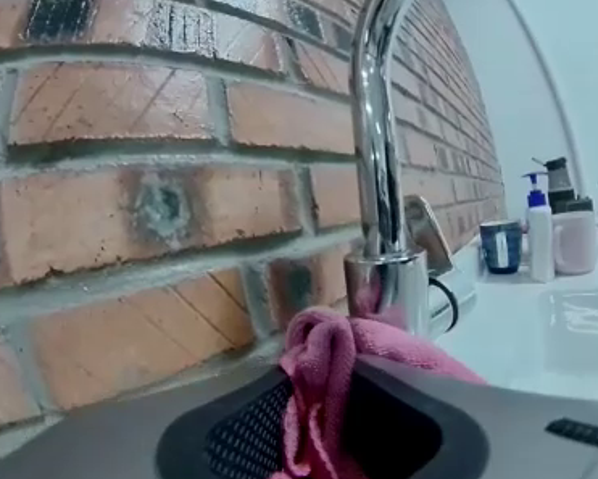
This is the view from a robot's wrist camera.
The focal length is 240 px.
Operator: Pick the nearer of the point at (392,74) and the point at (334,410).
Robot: The point at (334,410).
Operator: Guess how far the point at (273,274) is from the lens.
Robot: Roughly 158 mm.
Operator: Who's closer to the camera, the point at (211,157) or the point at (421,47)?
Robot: The point at (211,157).
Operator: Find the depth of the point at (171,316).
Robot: Roughly 117 mm.
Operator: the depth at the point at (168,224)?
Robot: Roughly 120 mm.
